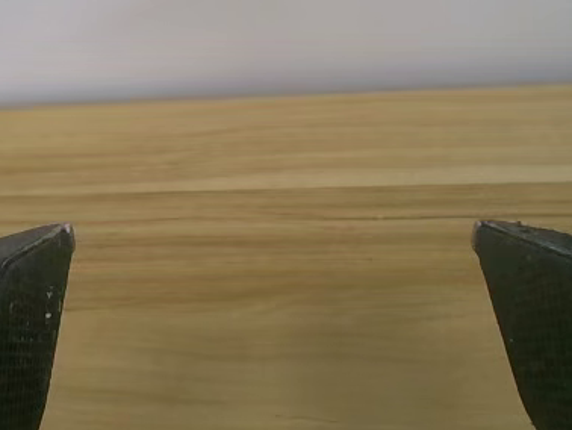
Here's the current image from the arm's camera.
Of the surface at (369, 303) and the surface at (105, 177), which has the smaller depth?
A) the surface at (369, 303)
B) the surface at (105, 177)
A) the surface at (369, 303)
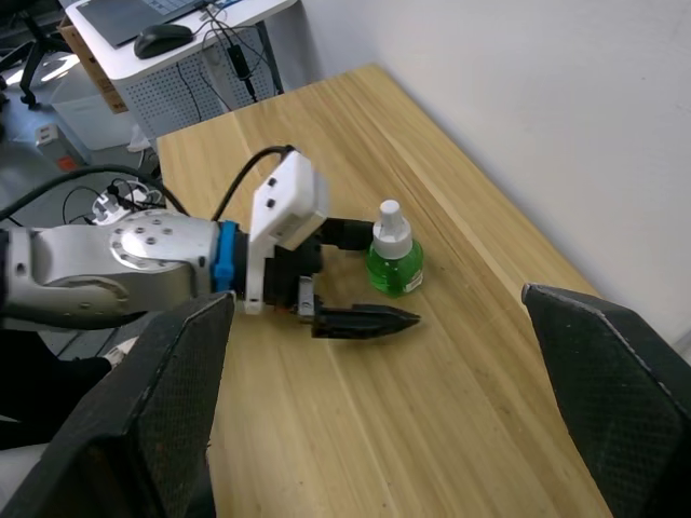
Of the surface at (442, 356) and the surface at (686, 107), which has the smaller depth?
A) the surface at (442, 356)
B) the surface at (686, 107)
B) the surface at (686, 107)
